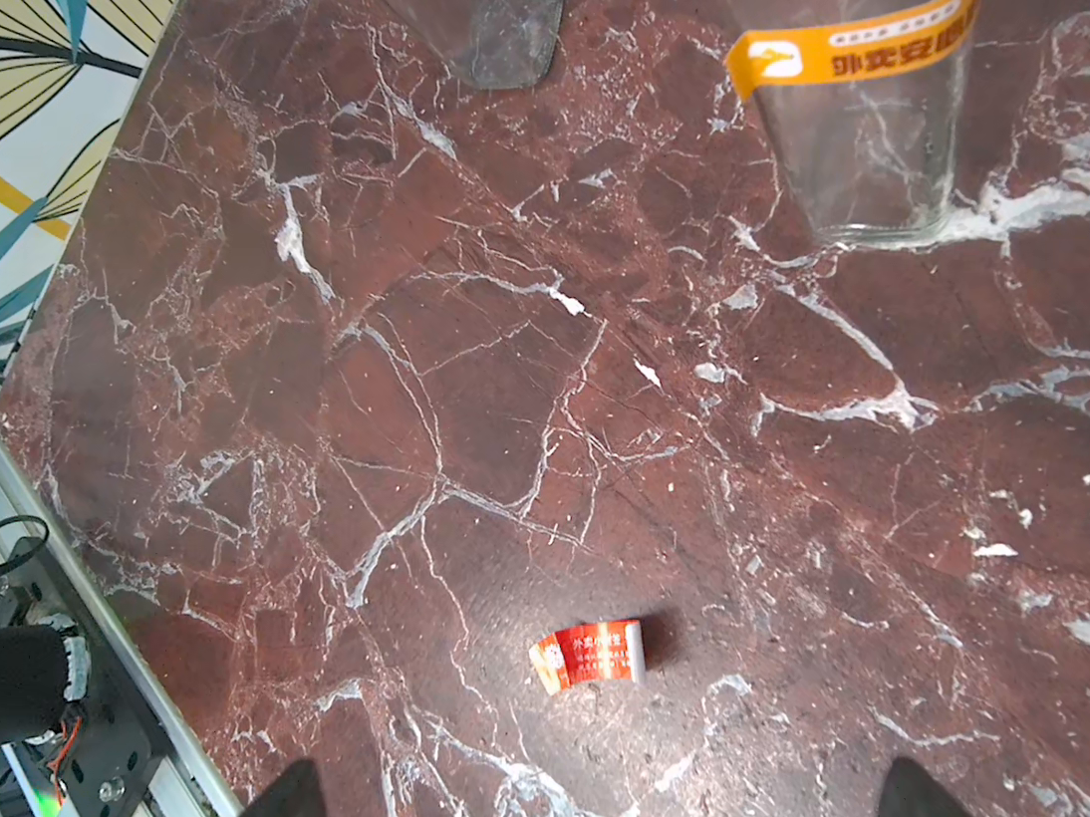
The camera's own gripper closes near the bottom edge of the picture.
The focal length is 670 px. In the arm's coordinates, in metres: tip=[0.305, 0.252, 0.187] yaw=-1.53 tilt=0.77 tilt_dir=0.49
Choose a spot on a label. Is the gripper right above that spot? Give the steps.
Label: pixel (888, 44)
Where the gripper would land: (783, 655)
Offset right in the picture ≈ 0.049 m
Offset up in the picture ≈ 0.136 m
Picture right, in the arm's axes = (cos(yaw), sin(yaw)) = (cos(-1.53), sin(-1.53)) = (0.041, -0.999)
Picture up, in the arm's axes = (-sin(yaw), cos(yaw)) = (0.999, 0.041)
Move = offset right × picture right + offset up × picture up = 0.049 × (0.041, -0.999) + 0.136 × (0.999, 0.041) = (0.138, -0.043) m
New position = tip + move = (0.305, 0.252) + (0.138, -0.043) = (0.443, 0.209) m
Distance to move = √(0.138² + (-0.043)²) = 0.145 m
Lined up (within 0.02 m)? 0.145 ≥ 0.02, so no
